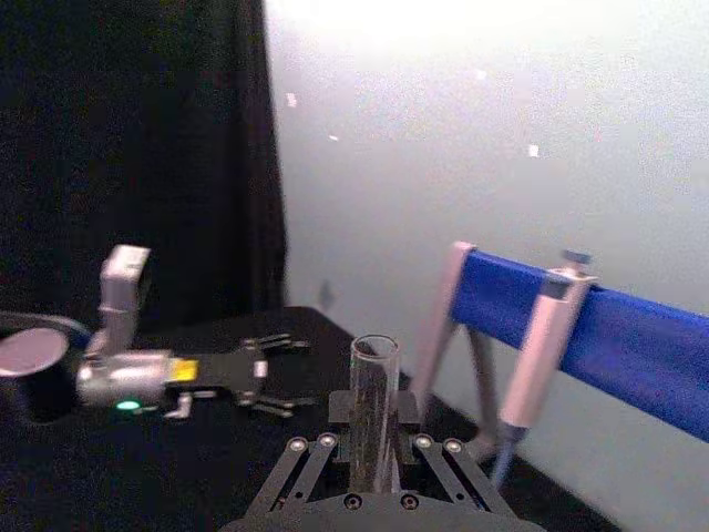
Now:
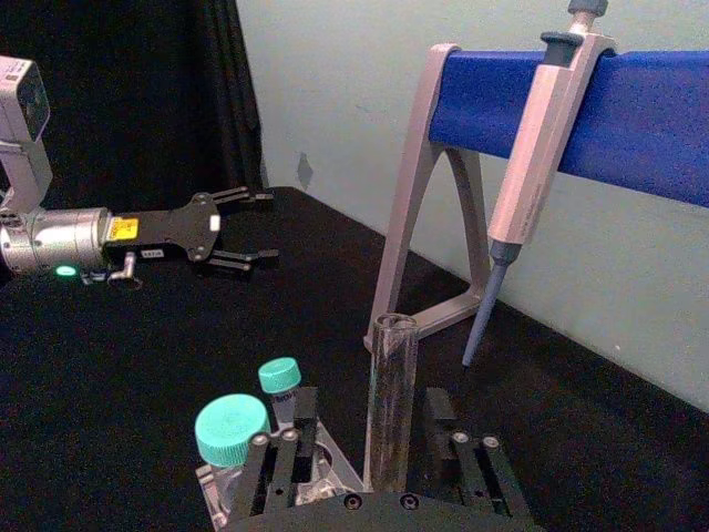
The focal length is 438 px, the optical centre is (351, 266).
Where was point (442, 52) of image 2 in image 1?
[463, 249]
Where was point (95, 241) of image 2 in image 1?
[161, 381]
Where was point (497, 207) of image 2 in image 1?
[508, 394]
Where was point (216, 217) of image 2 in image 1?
[262, 363]
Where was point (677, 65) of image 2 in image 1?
[643, 311]
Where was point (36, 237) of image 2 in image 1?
[111, 376]
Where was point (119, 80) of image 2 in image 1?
[170, 209]
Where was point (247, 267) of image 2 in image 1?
[287, 414]
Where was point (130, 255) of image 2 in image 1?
[187, 395]
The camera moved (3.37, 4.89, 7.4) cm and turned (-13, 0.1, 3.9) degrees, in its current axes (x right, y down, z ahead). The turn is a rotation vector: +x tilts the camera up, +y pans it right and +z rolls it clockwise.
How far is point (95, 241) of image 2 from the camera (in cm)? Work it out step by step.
Match in image 1: (161, 381)
Lens distortion: small
Without the rotation = (161, 381) rotated by (13, -0.1, -3.9) degrees = (172, 291)
Parallax in x = 172 − 95 = 77 px
Pixels from centre = 172 − 351 = -179 px
Depth = (focal length × move right − pixels from centre × move ahead) / parallax = (438 × 3.37 − (-179) × 7.4) / 77 = (1476.06 − (-1324.6)) / 77 = 2800.66 / 77 = 36.4 cm
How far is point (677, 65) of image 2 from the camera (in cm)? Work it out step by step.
Match in image 1: (643, 311)
Lens distortion: small
Without the rotation = (643, 311) rotated by (13, -0.1, -3.9) degrees = (643, 191)
Parallax in y = 191 − 65 = 126 px
Pixels from centre = 191 − 266 = -75 px
Depth = (focal length × move down − pixels from centre × move ahead) / parallax = (438 × 4.89 − (-75) × 7.4) / 126 = (2141.82 − (-555)) / 126 = 2696.82 / 126 = 21.4 cm
